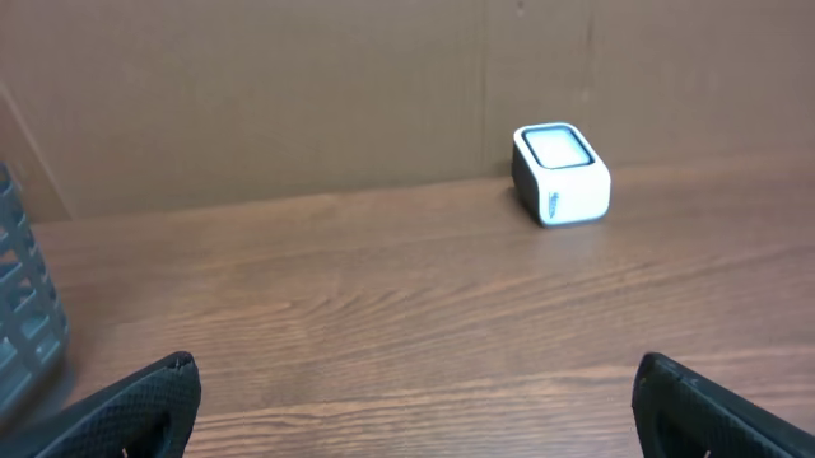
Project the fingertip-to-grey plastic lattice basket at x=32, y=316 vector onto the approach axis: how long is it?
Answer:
6.2 inches
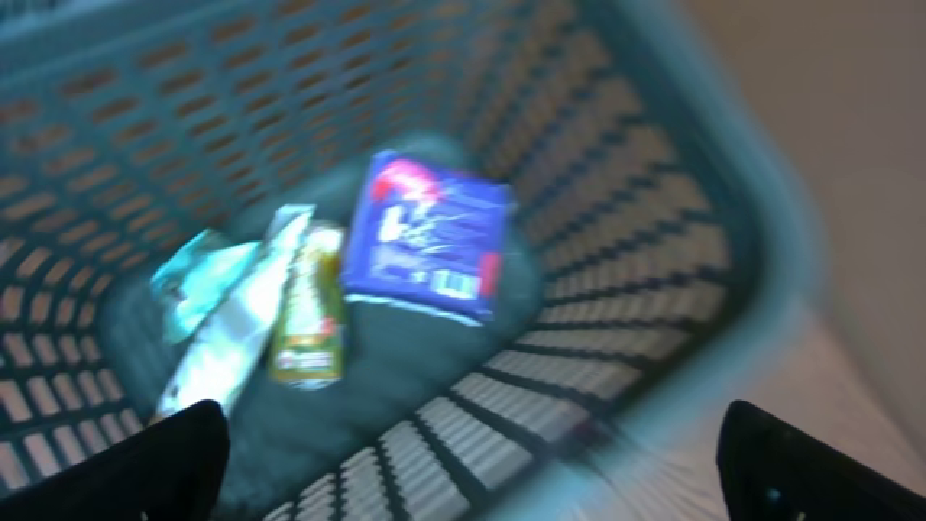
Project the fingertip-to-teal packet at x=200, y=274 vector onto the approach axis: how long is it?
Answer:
8.4 inches
